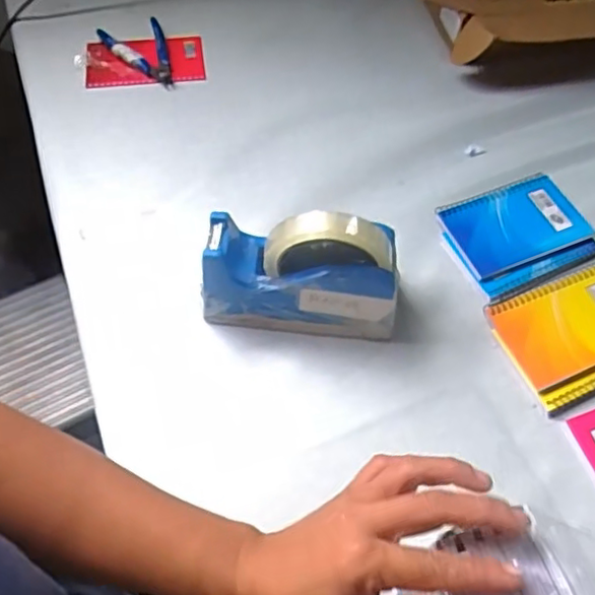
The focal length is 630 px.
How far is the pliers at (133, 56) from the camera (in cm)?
71.5
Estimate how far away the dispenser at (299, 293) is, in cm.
50.3
